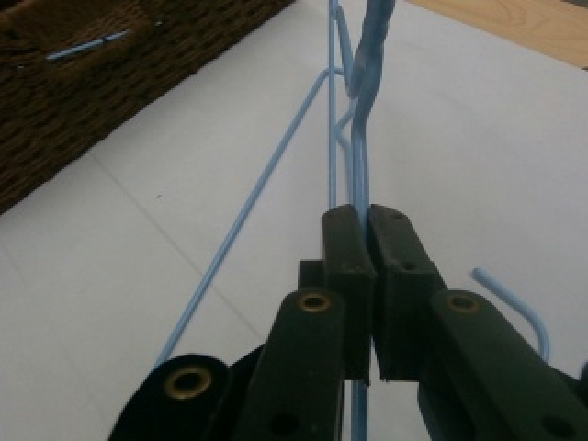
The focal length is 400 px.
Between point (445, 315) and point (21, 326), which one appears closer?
point (445, 315)

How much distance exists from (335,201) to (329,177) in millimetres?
21

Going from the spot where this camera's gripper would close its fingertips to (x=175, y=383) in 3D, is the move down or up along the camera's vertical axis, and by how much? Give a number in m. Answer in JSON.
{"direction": "down", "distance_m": 0.016}

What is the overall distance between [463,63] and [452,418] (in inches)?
12.40

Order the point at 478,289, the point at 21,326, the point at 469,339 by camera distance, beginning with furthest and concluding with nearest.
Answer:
the point at 21,326 > the point at 478,289 > the point at 469,339

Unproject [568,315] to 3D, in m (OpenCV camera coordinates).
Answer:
(0.148, 0.051, 0.203)

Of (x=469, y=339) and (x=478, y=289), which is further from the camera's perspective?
(x=478, y=289)

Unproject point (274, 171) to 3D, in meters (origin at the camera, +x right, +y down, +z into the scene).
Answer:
(-0.014, -0.036, 0.296)

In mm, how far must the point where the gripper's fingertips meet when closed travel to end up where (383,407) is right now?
131

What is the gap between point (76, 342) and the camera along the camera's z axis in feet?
0.857

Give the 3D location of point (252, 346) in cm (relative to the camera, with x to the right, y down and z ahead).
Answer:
(-2.4, 7.3, 23.5)

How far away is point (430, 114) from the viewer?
11.44 inches

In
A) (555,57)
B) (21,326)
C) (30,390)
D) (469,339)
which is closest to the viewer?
(469,339)

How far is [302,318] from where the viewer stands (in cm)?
6.7

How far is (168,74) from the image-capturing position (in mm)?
356

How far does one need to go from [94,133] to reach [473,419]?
359mm

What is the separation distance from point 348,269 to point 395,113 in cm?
24.9

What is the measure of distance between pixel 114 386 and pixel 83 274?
85mm

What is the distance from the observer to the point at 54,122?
1.050 ft

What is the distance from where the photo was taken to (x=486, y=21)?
35.6 cm

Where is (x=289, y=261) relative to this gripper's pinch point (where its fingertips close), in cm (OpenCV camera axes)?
(-2.0, 2.0, 14.5)

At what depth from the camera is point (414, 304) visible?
0.074 metres

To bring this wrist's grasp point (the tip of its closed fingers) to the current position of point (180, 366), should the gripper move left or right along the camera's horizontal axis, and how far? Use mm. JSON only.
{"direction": "left", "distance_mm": 34}

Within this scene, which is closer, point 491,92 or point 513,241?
point 513,241

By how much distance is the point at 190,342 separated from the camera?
244 mm

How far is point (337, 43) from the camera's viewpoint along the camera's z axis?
35.1cm

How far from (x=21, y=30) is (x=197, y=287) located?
0.199 meters
